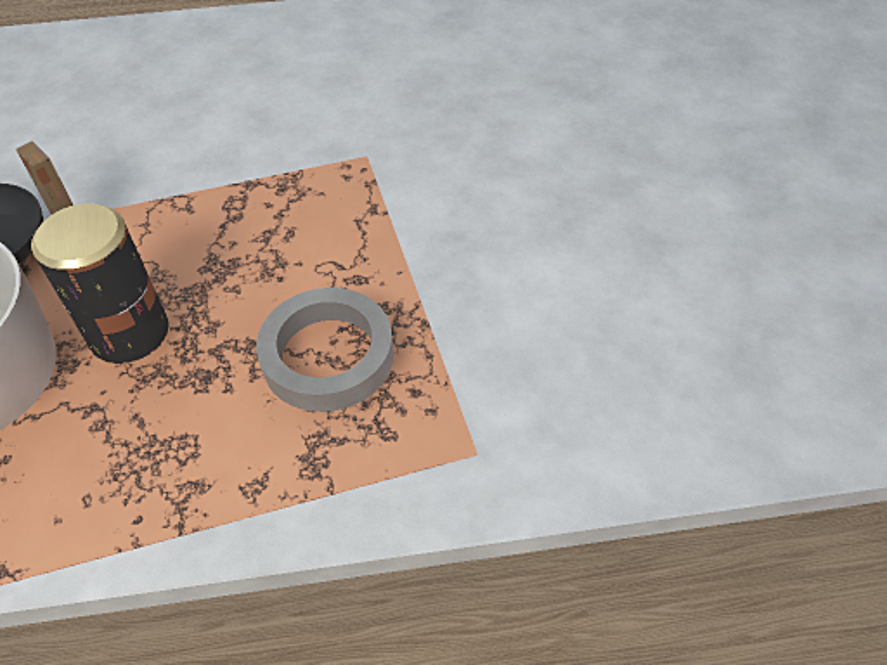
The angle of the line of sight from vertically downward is 38°.
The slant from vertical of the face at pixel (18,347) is 3°.
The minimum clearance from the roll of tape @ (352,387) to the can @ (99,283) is 8.4 cm.
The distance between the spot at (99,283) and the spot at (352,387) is 19.8 cm.
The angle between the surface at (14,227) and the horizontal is 0°.
